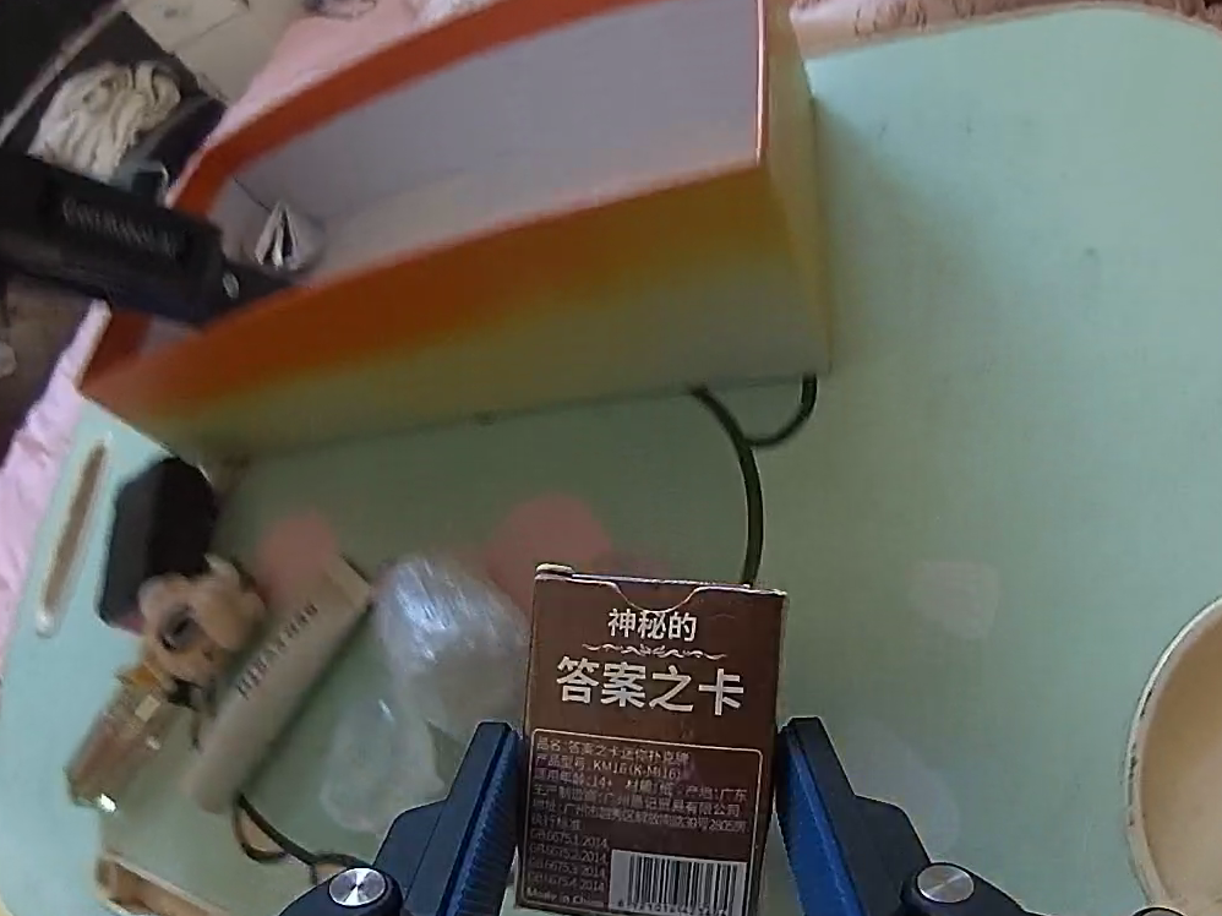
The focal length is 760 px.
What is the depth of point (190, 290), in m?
0.161
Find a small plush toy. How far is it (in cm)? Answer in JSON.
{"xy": [198, 617], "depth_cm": 19.1}
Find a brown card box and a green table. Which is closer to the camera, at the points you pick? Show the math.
Brown card box: pixel (643, 740), depth ≈ 11.1 cm
Green table: pixel (1078, 305), depth ≈ 15.9 cm
Compare the depths: 11.1 < 15.9
Closer: brown card box
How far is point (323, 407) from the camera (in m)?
0.209
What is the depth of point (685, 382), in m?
0.186
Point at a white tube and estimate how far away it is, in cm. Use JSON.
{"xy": [278, 683], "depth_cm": 18.8}
